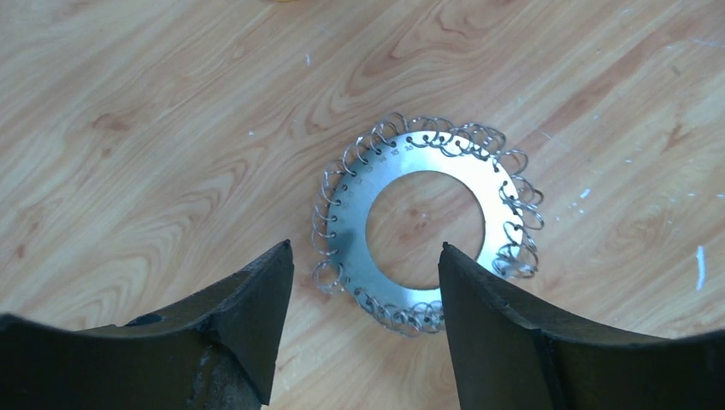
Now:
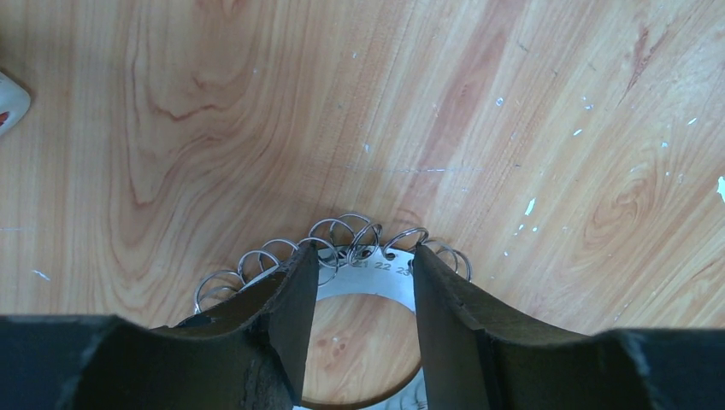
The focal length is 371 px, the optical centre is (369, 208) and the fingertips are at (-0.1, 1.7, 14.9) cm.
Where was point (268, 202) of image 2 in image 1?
[453, 96]
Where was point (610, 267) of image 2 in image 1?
[615, 276]
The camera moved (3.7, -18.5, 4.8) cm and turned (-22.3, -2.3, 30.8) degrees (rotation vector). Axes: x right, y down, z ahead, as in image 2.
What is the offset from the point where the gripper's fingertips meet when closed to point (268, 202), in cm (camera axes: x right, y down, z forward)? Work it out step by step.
Same point in image 1: (453, 96)
Lens distortion: small
With the camera's turn undone = (453, 96) rotated by (22.3, 2.3, -30.8) degrees = (359, -131)
Shift in y = -131 - 202 = -333 px
Pixels from centre = -131 - 208 = -339 px
Depth = (focal length · move down - pixels from centre · move ahead) / shift = (371 · (-18.5) - (-339) · 4.8) / (-333) = (-6863.5 - (-1627.2)) / (-333) = -5236.3 / (-333) = 15.7 cm
Right of the camera = (x - centre x) · depth / focal length = (268 - 369) · 15.7 / 371 = -4.3 cm
Down from the camera = (y - centre y) · depth / focal length = (202 - 208) · 15.7 / 371 = -0.3 cm
From the fingertips = (right, down, depth) - fingertips = (-4.3, -0.3, 15.7) - (-0.1, 1.7, 14.9) = (-4.2, -2.0, 0.8) cm
Between the fingers? no
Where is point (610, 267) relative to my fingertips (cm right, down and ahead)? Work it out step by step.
Same point in image 1: (615, 276)
Lens distortion: small
With the camera's turn undone = (615, 276) rotated by (22.3, 2.3, -30.8) degrees = (616, -20)
Shift in y = -20 - 267 = -287 px
Pixels from centre = -20 - 208 = -228 px
Depth = (focal length · move down - pixels from centre · move ahead) / shift = (371 · (-18.5) - (-228) · 4.8) / (-287) = (-6863.5 - (-1094.4)) / (-287) = -5769.1 / (-287) = 20.1 cm
Right of the camera ≈ 13.3 cm
Down from the camera ≈ 3.3 cm
From the fingertips = (right, down, depth) - fingertips = (13.3, 3.3, 20.1) - (-0.1, 1.7, 14.9) = (13.4, 1.6, 5.2) cm
Between the fingers? no
